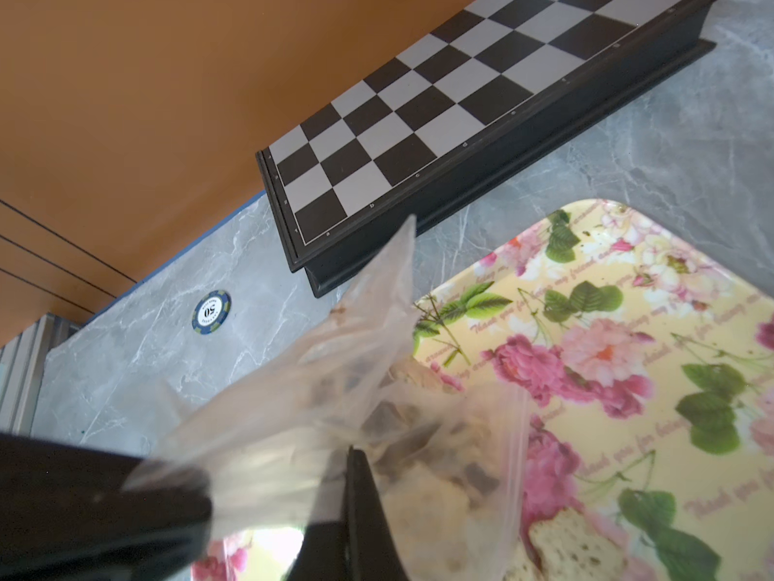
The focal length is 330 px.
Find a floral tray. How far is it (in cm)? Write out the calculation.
Pixel: (671, 372)
Edge pixels: (620, 204), (620, 546)
Span in pixels = 546 − 204 = 342 px
Actual span ≈ 14.8 cm
Depth = focal length × actual span / span in pixels = 330 × 14.8 / 342 = 14.3 cm
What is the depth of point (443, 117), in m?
0.237
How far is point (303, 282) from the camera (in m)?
0.267
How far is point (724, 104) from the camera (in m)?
0.198
